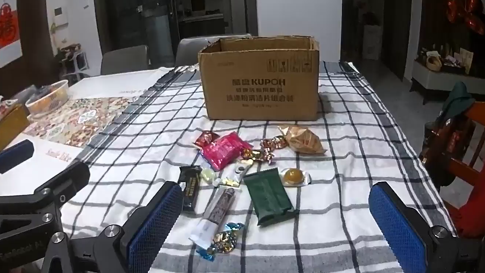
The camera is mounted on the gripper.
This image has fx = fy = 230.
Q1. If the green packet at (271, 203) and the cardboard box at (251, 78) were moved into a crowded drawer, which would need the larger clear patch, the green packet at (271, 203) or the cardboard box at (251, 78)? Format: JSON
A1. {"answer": "the cardboard box"}

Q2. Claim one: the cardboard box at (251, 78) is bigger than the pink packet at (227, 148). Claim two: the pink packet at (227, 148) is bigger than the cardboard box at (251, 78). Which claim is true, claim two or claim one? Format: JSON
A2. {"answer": "claim one"}

